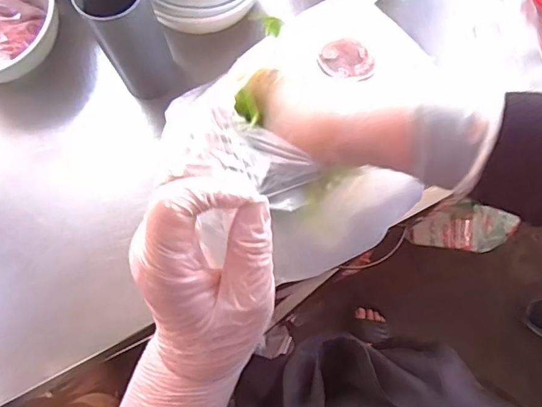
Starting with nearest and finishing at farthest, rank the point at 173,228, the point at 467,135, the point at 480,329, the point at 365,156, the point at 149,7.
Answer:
the point at 173,228, the point at 467,135, the point at 365,156, the point at 149,7, the point at 480,329

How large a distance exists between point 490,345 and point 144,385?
110.0 cm

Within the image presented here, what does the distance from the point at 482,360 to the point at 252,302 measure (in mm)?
1102

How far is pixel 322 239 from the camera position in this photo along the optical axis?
1.370 ft

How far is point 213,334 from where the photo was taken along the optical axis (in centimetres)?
24.7

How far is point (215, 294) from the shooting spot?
246mm

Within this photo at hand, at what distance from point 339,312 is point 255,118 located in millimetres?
989

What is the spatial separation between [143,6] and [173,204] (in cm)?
28.6

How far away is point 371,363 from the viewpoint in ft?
1.397

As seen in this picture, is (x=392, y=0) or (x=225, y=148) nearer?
(x=225, y=148)

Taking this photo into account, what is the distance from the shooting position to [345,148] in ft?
0.952

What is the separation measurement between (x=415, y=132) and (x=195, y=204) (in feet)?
0.422

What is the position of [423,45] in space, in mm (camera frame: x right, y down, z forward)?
(156, -160, 495)

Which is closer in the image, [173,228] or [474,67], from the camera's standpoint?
[173,228]

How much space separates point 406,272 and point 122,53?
0.927 meters

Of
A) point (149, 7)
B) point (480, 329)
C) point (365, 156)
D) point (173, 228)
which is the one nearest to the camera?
point (173, 228)

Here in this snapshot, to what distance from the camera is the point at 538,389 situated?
115.5 cm

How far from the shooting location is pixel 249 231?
240 millimetres

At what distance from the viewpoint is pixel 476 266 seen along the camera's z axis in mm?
1189

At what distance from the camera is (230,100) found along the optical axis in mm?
239

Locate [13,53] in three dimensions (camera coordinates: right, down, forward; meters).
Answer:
(-0.250, -0.146, 0.491)

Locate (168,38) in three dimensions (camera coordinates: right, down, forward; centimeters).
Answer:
(-11.0, -17.8, 54.0)
